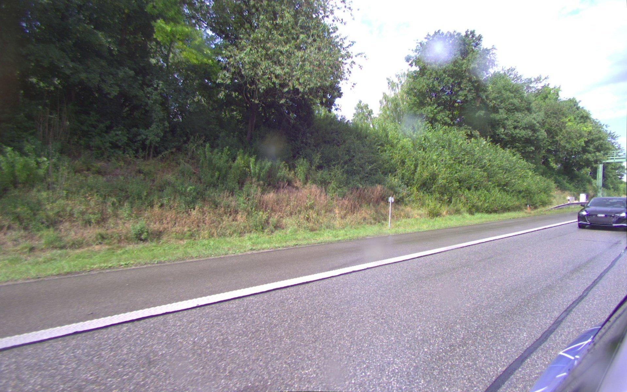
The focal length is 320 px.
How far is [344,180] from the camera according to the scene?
1712 centimetres

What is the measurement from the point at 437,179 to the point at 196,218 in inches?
673

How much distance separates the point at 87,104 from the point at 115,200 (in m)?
5.51

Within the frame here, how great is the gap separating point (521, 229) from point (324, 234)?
8.02m

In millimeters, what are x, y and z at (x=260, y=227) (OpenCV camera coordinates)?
(-1829, 1253, 12101)

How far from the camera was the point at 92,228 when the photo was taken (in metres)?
9.09

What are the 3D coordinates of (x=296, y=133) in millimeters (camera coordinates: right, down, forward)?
(-802, -3445, 19581)

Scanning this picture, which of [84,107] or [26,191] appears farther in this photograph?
[84,107]

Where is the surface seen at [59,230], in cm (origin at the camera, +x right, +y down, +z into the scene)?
(-659, 97, 857)

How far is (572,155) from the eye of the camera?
169 feet

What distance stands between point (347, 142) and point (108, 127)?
1260 cm

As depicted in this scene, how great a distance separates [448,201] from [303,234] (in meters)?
15.1

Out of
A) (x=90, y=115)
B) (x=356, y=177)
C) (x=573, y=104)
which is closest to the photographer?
(x=90, y=115)

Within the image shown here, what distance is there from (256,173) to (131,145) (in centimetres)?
501

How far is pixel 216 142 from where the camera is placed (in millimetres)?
15276

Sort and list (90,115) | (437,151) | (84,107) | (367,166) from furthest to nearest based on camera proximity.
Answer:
(437,151), (367,166), (84,107), (90,115)

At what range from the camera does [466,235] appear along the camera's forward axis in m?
11.5

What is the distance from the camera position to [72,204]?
30.2ft

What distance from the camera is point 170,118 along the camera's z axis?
15.5 meters

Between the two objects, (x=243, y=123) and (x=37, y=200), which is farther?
(x=243, y=123)

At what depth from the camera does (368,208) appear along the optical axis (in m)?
17.1

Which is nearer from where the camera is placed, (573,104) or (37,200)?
(37,200)

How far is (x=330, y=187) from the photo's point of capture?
660 inches
